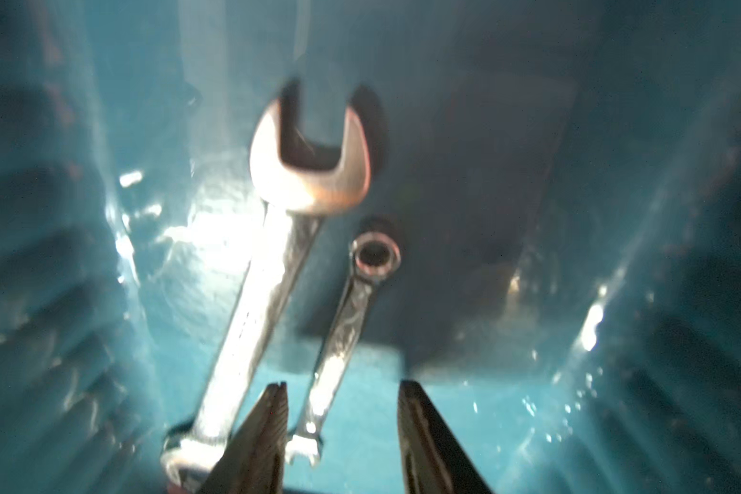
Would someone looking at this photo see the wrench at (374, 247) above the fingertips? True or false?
True.
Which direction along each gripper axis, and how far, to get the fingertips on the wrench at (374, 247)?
Right: 8 millimeters, then up: 45 millimeters, then forward: 9 millimeters.
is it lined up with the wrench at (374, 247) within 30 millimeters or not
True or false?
False.
